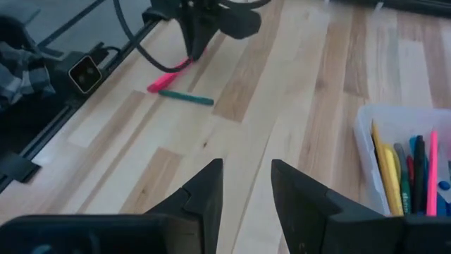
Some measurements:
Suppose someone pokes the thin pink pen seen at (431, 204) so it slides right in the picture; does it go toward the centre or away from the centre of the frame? Away from the centre.
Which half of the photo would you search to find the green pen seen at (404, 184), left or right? Right.
